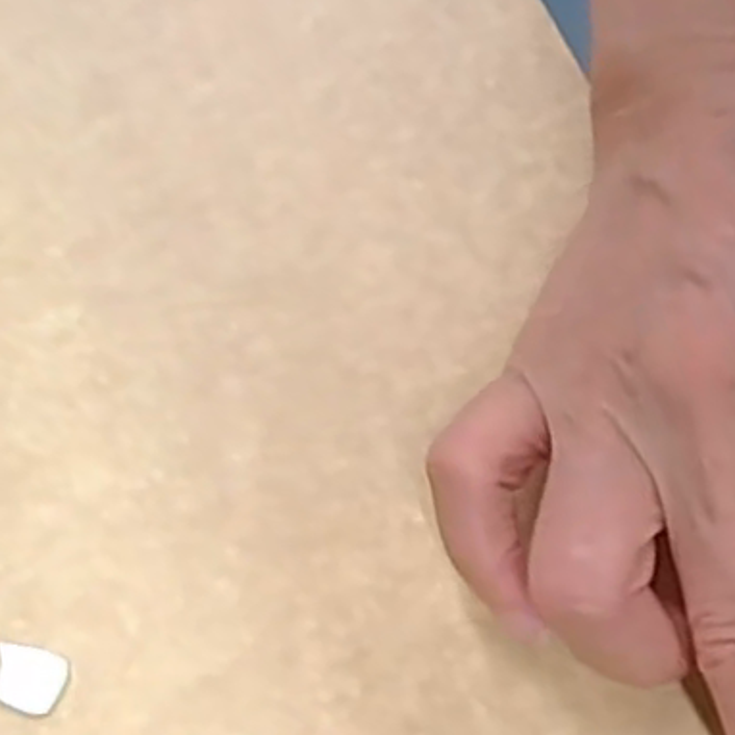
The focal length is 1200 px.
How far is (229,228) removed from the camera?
0.292 meters

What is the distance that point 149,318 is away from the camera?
28.3 cm

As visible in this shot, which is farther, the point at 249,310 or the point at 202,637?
the point at 249,310

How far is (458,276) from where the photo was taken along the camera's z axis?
28.7 centimetres

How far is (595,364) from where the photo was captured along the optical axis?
0.755 feet

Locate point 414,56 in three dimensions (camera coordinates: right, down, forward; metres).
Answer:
(0.012, -0.080, 0.308)

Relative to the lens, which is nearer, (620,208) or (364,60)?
(620,208)

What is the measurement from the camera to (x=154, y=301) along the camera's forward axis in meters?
0.285

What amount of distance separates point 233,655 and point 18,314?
9.7 centimetres

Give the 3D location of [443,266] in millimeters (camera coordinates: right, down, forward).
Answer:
(18, -24, 288)

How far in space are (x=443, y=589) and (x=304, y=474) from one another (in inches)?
1.57

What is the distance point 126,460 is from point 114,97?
0.320ft

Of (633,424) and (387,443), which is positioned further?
(387,443)

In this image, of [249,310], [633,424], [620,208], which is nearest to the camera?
[633,424]

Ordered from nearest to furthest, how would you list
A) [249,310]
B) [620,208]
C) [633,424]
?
[633,424] → [620,208] → [249,310]

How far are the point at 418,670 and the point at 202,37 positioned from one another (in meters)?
0.170

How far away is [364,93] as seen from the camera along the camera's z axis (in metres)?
0.306

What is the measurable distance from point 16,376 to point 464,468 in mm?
113

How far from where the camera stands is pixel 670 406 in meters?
0.218

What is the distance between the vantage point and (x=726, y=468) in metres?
0.214

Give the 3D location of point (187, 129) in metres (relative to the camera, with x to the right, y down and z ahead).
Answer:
(-0.046, -0.060, 0.301)

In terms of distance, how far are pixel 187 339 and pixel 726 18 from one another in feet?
0.450

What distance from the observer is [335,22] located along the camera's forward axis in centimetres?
31.3
